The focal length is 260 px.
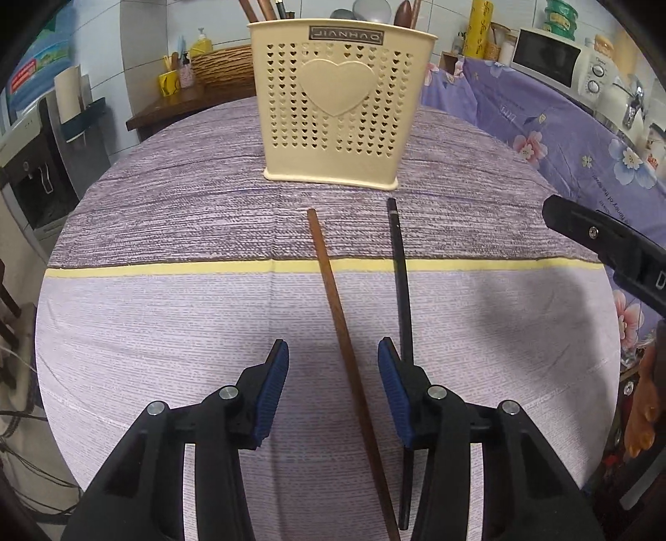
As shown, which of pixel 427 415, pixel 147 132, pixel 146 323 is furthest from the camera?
pixel 147 132

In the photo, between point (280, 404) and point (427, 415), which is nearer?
point (427, 415)

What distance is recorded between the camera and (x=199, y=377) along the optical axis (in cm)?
12.1

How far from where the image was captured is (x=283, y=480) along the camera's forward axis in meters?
0.09

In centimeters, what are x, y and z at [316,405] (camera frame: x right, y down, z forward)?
(-0.9, 6.4, 11.9)

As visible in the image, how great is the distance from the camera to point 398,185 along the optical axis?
241mm

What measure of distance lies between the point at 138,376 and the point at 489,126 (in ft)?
3.62

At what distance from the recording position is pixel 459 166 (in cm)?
28.5

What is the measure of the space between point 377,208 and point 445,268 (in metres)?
0.08

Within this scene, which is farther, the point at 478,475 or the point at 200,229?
the point at 200,229

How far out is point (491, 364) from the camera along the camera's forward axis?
0.13 metres

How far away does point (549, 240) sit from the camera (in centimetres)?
21.3

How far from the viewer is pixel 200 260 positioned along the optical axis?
169 millimetres

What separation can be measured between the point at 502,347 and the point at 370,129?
19.6 cm

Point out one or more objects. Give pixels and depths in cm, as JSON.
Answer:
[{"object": "black chopstick", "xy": [402, 291], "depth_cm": 16.2}, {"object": "cream perforated utensil holder", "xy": [339, 104], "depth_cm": 16.7}, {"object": "brown chopstick", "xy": [346, 341], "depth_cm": 14.0}]

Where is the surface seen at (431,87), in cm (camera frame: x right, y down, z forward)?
(30.3, -59.3, 58.2)

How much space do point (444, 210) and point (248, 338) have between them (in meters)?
0.20

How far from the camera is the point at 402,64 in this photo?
0.434ft
